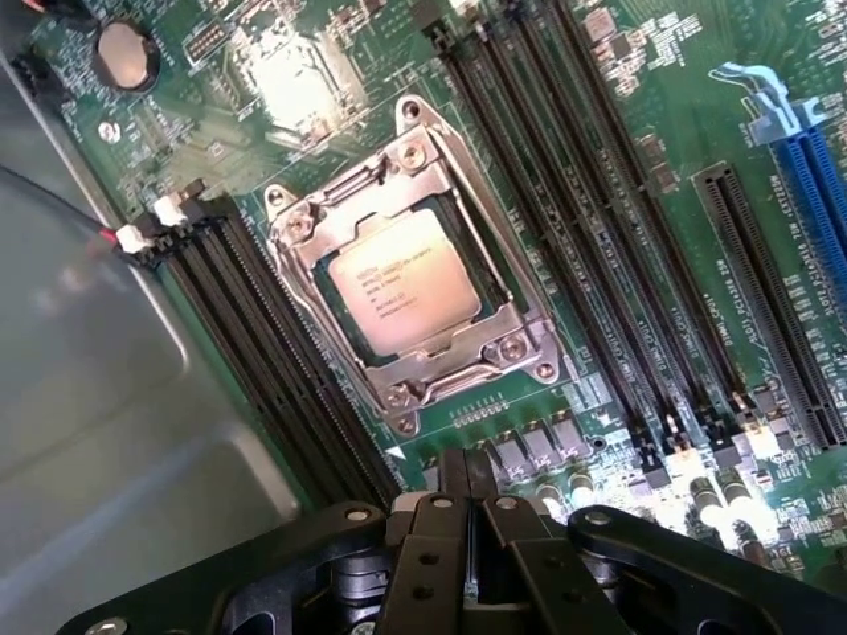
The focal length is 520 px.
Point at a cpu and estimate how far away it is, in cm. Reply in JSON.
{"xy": [404, 282], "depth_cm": 17.3}
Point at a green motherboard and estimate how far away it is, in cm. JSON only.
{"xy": [635, 134], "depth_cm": 15.1}
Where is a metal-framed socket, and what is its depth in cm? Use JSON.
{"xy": [508, 352], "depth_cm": 17.3}
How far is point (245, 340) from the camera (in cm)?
20.1
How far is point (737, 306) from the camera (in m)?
0.157
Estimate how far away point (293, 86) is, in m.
0.171
